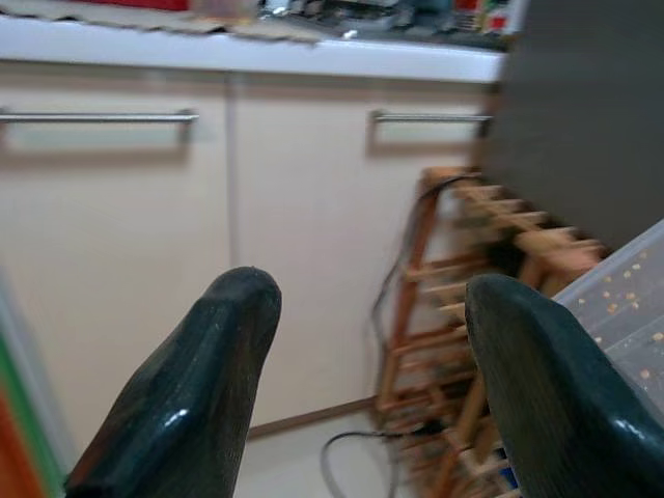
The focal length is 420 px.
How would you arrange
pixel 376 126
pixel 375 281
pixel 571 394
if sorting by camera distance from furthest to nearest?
pixel 375 281
pixel 376 126
pixel 571 394

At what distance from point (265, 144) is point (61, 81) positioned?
22.8cm

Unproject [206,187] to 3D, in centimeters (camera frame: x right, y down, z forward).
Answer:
(-16.9, -8.0, 55.3)

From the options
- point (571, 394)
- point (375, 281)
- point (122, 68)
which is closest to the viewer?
point (571, 394)

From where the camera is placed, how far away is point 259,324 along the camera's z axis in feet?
0.289

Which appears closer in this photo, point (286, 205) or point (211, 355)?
point (211, 355)

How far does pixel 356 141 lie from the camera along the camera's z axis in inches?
23.22

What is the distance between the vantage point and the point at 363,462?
887 millimetres

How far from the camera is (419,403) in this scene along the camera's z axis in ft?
3.056

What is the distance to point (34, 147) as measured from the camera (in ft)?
1.497

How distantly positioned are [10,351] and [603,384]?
2.368 feet

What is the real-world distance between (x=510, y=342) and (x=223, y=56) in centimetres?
48.1

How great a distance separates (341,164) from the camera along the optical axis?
1.967ft

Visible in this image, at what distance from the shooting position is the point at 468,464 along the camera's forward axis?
64.0cm

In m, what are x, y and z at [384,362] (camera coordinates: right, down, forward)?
(0.100, 0.236, 0.868)

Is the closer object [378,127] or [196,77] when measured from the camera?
[196,77]

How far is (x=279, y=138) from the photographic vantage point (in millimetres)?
552

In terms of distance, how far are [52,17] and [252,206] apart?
29.5 cm

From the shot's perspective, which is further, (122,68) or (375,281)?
(375,281)

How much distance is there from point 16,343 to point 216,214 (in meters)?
0.327

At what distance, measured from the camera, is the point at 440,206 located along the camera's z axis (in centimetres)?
67.0

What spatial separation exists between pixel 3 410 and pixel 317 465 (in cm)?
56.6

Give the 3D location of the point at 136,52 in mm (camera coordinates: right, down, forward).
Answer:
(-209, -205, 438)
